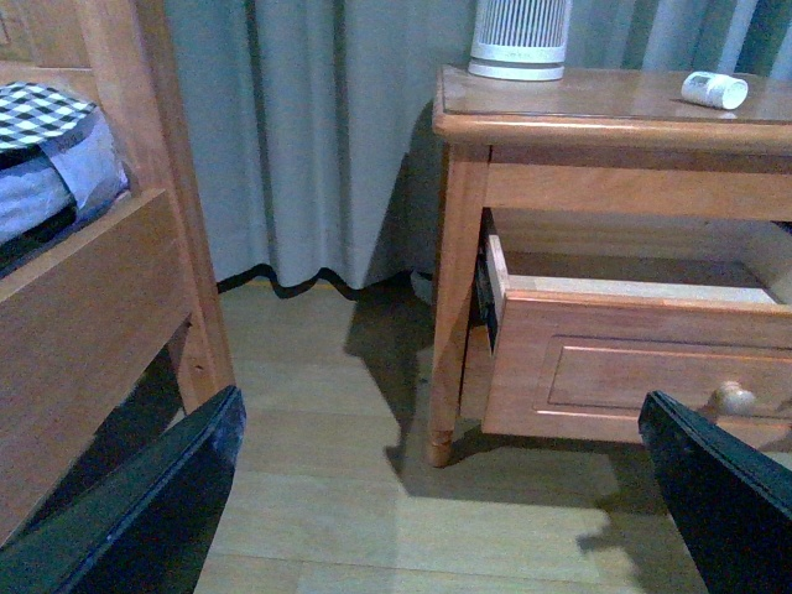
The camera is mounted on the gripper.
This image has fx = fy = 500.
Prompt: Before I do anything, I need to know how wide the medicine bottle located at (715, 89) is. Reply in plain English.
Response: The width across the medicine bottle located at (715, 89) works out to 1.3 inches.

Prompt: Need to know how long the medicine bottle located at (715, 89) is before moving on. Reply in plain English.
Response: A ruler laid along the medicine bottle located at (715, 89) would read about 2.4 inches.

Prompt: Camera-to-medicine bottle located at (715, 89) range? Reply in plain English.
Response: The range from the camera to the medicine bottle located at (715, 89) is 18.0 inches.

